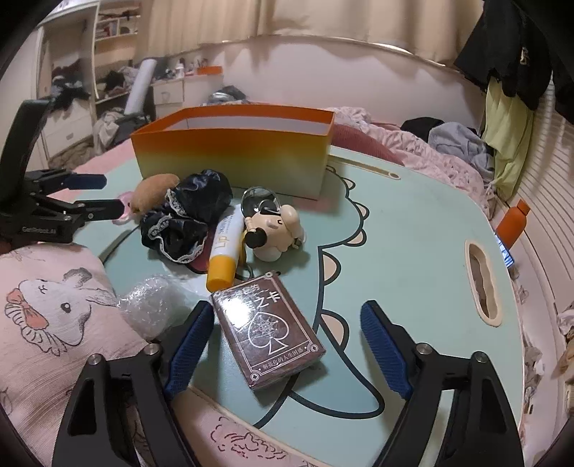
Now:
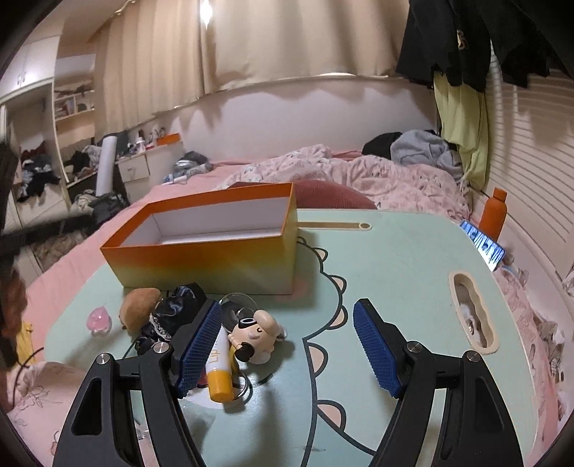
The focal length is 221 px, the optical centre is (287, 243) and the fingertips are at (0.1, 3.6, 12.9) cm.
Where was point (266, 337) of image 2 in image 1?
[284, 232]
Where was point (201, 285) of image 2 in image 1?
[227, 176]
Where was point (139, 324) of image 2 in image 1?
[152, 200]
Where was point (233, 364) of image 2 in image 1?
[241, 252]
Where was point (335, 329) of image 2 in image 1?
[352, 246]
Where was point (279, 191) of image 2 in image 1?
[321, 117]
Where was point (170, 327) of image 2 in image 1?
[187, 203]
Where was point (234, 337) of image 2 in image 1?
[251, 221]
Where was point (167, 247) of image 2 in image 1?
[204, 131]
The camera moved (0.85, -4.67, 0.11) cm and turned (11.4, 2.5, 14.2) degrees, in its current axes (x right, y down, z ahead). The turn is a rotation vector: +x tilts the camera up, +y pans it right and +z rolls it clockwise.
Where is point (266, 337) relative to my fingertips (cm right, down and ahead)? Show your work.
In image 1: (284, 232)
Lens distortion: too large to triangulate
Estimated depth ≈ 14.3 cm
Right of the camera ≈ -1.5 cm
Down from the camera ≈ 6.5 cm
From the fingertips = (right, down, depth) - fingertips = (-1.5, 6.5, 14.3) - (0.1, 3.6, 12.9) = (-1.6, 2.9, 1.4) cm
Between the fingers? no
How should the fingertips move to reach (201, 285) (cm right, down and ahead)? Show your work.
In image 1: (227, 176)
Lens distortion: too large to triangulate
Estimated depth ≈ 21.5 cm
Right of the camera ≈ -9.1 cm
Down from the camera ≈ 4.3 cm
From the fingertips = (right, down, depth) - fingertips = (-9.1, 4.3, 21.5) - (0.1, 3.6, 12.9) = (-9.2, 0.7, 8.6) cm
Between the fingers? no
